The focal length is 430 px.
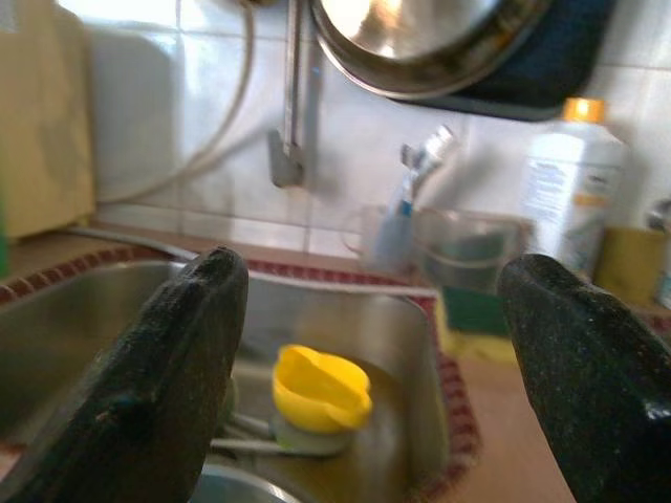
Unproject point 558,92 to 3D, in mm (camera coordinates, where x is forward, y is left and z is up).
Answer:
(487, -256, 178)

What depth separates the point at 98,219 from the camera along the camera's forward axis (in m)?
0.640

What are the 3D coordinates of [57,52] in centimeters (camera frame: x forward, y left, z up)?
(50.4, 33.8, 23.3)

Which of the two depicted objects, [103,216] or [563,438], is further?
[103,216]

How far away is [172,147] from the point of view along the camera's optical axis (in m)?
0.606

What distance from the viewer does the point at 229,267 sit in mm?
90

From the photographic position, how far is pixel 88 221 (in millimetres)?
626

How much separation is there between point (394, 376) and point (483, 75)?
1.194 ft

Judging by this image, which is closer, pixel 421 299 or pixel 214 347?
pixel 214 347

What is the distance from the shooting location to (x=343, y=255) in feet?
2.001

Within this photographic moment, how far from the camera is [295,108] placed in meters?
0.538

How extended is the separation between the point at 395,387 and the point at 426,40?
1.279 ft

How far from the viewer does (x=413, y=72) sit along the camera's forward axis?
479mm

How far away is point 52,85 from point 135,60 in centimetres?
12.1

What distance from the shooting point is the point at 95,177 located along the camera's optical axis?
629 millimetres

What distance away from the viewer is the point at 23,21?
45.4 centimetres

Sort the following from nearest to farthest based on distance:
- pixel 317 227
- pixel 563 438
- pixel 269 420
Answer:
pixel 563 438 → pixel 269 420 → pixel 317 227

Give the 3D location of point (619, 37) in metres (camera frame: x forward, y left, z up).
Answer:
(0.504, -0.337, 0.251)

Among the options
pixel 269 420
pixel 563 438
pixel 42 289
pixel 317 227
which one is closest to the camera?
pixel 563 438

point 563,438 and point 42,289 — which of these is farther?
point 42,289

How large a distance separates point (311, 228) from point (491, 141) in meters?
0.269

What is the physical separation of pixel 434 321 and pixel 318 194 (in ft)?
0.860

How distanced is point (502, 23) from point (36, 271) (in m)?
0.557
